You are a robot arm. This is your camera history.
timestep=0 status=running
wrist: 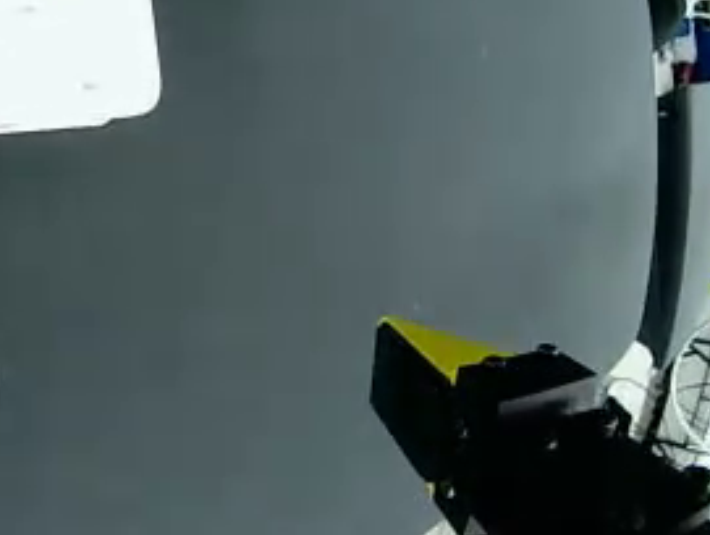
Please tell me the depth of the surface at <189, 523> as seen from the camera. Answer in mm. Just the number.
344
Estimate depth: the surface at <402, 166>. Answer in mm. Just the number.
402
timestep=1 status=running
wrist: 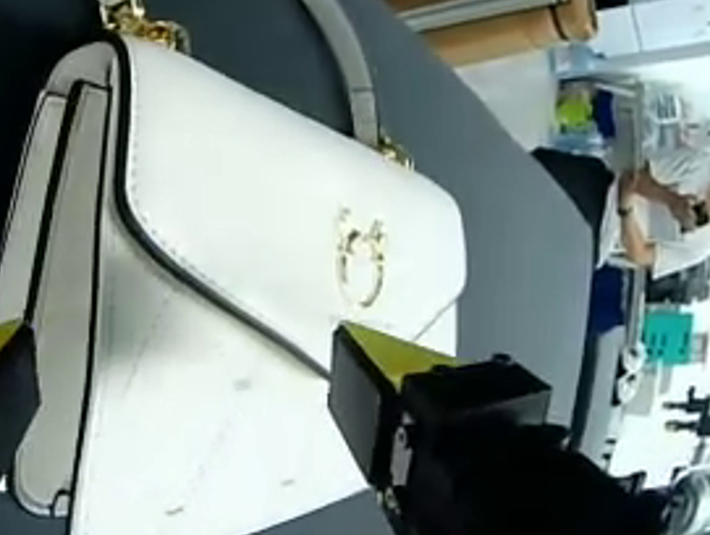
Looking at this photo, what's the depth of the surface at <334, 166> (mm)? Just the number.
174
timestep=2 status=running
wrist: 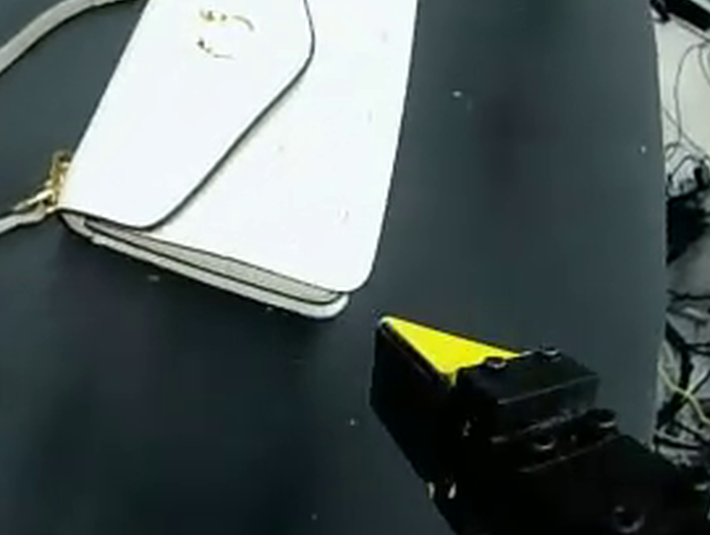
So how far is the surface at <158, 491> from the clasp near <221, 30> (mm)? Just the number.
214
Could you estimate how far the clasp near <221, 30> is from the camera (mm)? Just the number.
228
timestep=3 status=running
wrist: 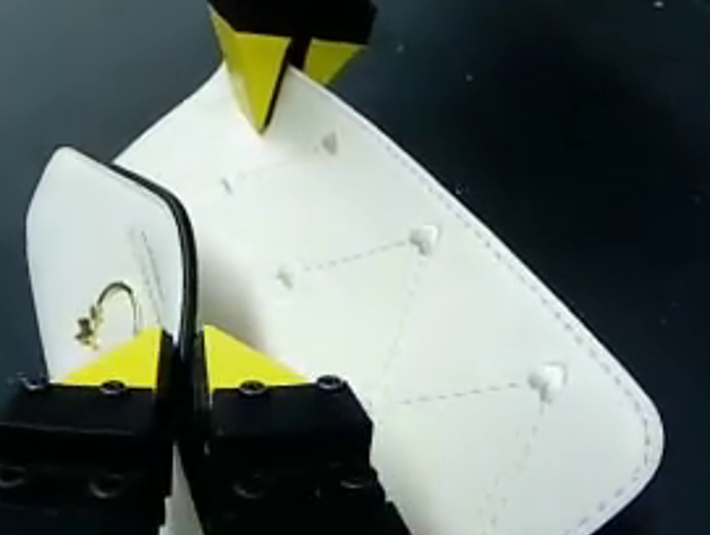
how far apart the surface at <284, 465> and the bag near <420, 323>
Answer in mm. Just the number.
50
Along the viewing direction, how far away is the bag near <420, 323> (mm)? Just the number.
124
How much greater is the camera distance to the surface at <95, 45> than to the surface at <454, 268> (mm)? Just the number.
221
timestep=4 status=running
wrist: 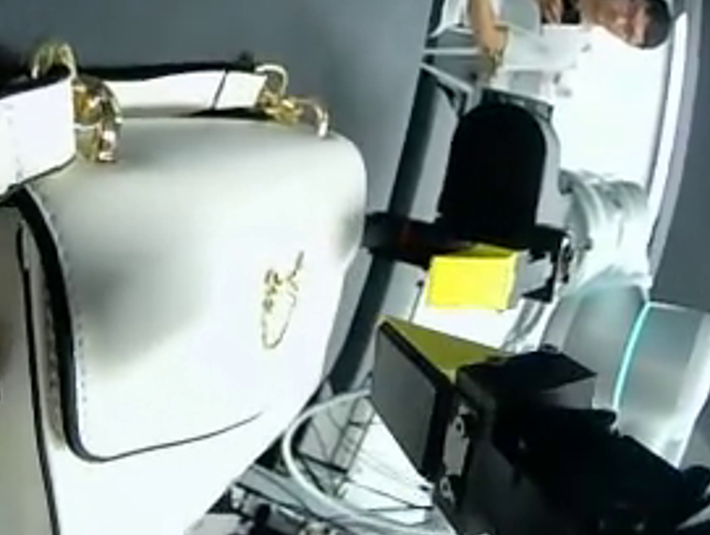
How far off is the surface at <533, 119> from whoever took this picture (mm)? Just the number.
311
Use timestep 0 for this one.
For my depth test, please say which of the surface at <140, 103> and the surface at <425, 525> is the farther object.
surface at <425, 525>
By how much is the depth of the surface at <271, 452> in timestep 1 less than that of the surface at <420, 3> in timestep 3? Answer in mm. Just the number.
106
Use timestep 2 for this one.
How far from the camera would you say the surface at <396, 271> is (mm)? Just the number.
279
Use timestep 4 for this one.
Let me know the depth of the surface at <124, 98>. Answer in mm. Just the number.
146
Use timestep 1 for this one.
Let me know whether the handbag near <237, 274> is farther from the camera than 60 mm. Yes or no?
yes
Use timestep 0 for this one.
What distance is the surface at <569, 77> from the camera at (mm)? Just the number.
585
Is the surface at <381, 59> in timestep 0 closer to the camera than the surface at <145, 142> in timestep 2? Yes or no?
no
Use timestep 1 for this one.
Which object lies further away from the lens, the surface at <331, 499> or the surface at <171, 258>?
surface at <331, 499>
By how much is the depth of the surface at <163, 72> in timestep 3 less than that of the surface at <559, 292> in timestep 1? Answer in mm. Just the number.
485
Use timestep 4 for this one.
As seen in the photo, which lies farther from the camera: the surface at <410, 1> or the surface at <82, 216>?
surface at <410, 1>
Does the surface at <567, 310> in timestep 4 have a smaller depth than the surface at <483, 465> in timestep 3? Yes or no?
no
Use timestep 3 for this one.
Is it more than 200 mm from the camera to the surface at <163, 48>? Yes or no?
yes
